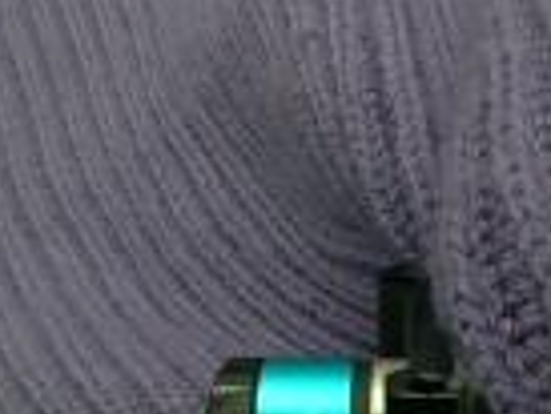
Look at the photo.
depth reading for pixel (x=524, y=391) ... 3 in
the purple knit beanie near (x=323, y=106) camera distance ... 6 in
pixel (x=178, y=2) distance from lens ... 7 in
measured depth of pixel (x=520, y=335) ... 3 in
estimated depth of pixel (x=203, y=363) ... 5 in
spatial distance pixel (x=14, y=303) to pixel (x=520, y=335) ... 4 in
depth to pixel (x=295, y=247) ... 5 in
